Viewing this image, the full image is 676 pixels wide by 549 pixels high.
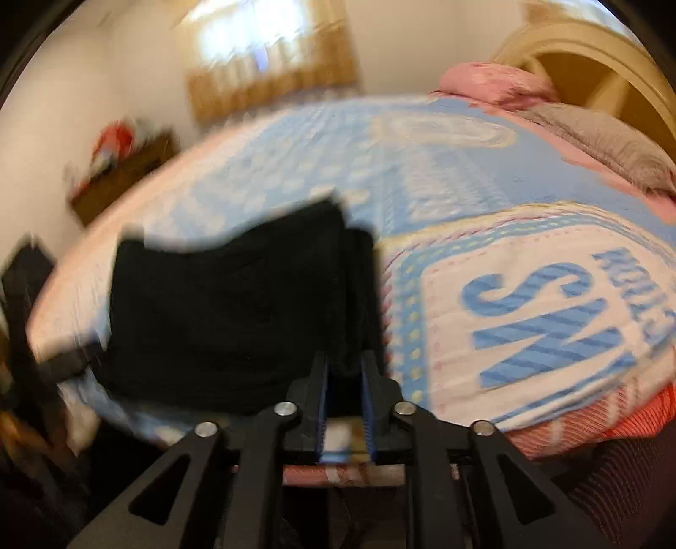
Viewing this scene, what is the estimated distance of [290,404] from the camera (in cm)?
7.7

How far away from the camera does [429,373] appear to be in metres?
0.133

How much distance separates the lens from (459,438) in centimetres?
6.3

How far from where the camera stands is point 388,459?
0.063 m

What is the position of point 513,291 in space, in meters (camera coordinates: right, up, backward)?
(0.110, -0.001, -0.140)

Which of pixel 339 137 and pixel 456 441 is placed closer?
pixel 456 441

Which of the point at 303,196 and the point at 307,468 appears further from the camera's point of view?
the point at 303,196

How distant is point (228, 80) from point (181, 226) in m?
2.323

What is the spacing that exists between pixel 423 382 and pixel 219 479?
11.1 centimetres

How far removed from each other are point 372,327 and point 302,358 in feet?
0.154

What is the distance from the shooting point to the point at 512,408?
0.326 ft

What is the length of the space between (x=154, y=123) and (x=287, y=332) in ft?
10.272

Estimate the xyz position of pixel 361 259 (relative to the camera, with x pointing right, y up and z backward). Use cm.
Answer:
(1.5, 2.2, -18.5)

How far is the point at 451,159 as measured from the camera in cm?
31.5

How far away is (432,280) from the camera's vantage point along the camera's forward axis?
0.564ft

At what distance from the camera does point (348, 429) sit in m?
0.129

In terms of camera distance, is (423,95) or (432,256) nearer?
(432,256)

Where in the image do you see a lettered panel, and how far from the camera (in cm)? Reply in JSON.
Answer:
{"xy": [545, 313], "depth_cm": 12.0}
